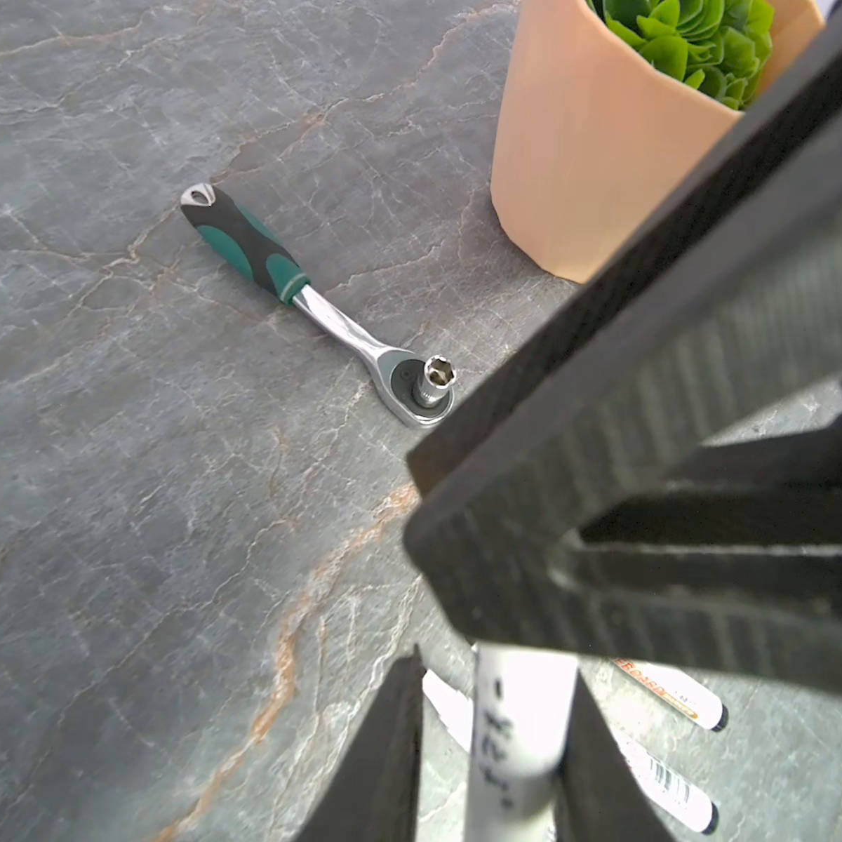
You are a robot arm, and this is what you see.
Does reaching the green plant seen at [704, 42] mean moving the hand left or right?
right
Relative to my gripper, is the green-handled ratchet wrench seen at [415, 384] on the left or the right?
left
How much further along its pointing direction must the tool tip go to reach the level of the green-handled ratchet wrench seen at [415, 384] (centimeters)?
13.5
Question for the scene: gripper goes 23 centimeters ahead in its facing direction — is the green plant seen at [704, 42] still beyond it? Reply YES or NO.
NO
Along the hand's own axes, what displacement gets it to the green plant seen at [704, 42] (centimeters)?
9.5 to the right; 12.7 up; 17.2 forward
